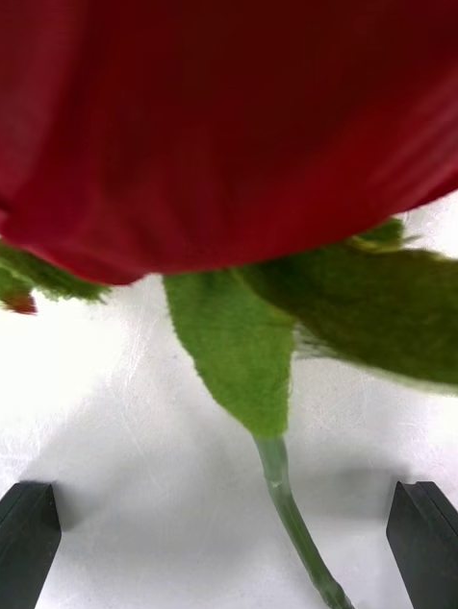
(1) please estimate depth for the green stem @ (286, 507)
Solution: Approx. 10.6 centimeters
(2) At what distance from the camera does the spot at (114, 309) appear?
Solution: Approx. 8.4 centimeters
(3) Looking at this photo, what's the depth of the spot at (76, 516)?
Solution: Approx. 10.3 centimeters
